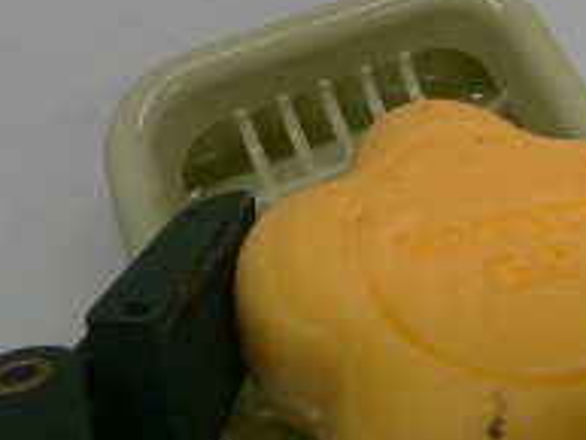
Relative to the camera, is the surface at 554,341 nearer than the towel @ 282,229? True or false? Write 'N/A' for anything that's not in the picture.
N/A
